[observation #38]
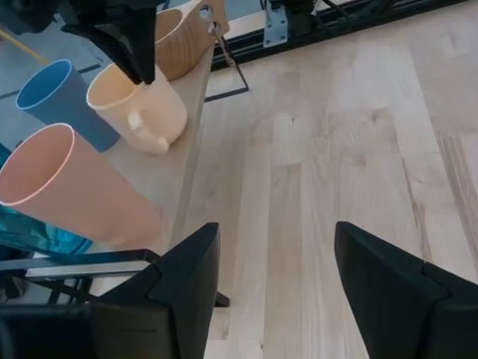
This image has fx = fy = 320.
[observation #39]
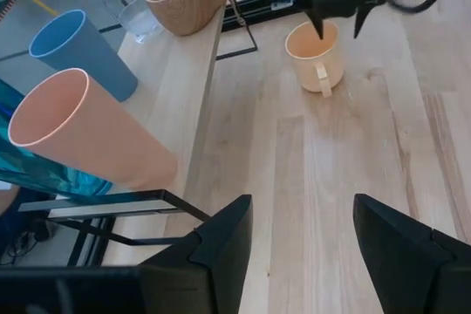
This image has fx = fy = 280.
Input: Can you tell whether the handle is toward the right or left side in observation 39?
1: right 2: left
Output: 1: right
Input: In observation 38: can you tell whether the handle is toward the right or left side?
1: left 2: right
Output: 1: left
